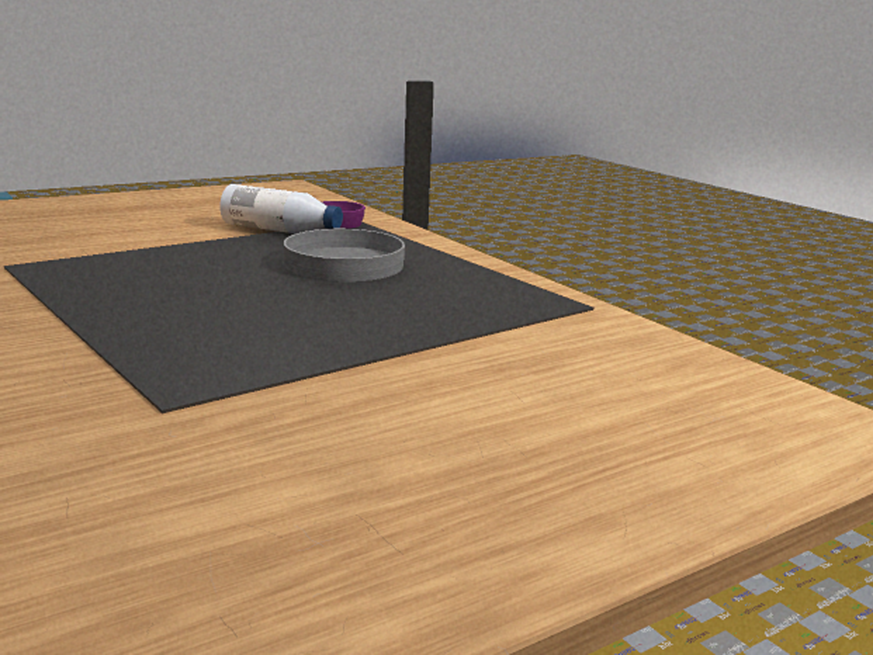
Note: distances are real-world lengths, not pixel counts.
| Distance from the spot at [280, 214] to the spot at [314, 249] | 0.09 m |
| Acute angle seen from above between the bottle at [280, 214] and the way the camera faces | 70° |
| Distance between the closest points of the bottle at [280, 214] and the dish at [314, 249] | 0.04 m |
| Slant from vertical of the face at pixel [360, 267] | 2° |
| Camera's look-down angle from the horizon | 20° |
